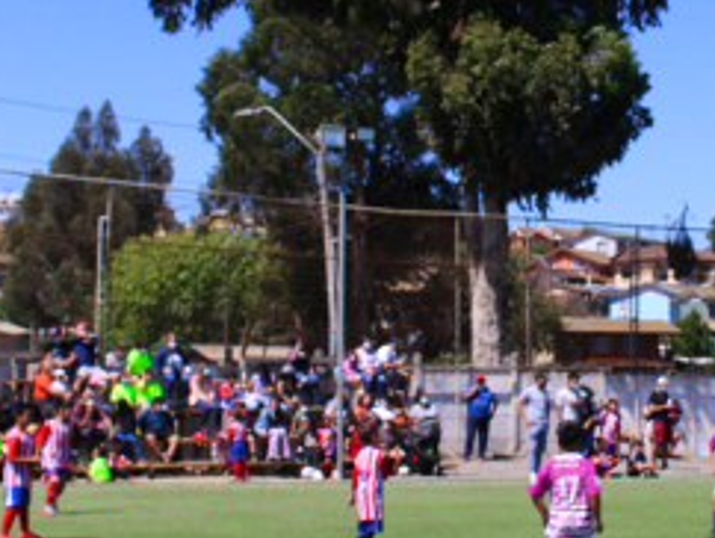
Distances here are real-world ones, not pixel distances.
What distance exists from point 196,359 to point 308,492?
8.22 meters

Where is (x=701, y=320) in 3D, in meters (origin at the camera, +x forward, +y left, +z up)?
(45.12, -9.92, -1.49)

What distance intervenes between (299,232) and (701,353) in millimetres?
12181

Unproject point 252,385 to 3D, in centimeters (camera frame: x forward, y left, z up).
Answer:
(3187, 208, -232)

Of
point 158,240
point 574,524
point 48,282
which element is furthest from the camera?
point 48,282

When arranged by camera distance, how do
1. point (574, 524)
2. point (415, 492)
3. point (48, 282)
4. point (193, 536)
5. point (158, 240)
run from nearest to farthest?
point (574, 524)
point (193, 536)
point (415, 492)
point (158, 240)
point (48, 282)

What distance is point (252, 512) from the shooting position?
21738mm

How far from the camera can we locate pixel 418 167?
55267 millimetres

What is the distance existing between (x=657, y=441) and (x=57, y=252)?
63.3ft

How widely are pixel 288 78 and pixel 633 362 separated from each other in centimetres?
2383

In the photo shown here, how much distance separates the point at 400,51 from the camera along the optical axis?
137 feet

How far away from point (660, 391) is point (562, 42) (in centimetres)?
1003

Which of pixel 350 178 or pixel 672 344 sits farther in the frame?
pixel 350 178

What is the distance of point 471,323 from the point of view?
1481 inches

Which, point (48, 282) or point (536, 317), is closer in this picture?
point (536, 317)

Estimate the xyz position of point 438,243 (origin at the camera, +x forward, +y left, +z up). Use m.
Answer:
(37.36, -1.93, 0.59)

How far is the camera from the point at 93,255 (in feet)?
131

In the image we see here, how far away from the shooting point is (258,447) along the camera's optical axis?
31.1 m

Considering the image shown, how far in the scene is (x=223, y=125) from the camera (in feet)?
194

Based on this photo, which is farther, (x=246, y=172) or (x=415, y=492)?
(x=246, y=172)

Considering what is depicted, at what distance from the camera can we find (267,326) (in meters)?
35.3

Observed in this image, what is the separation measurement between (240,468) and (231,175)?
99.8ft

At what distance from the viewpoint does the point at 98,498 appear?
2436cm
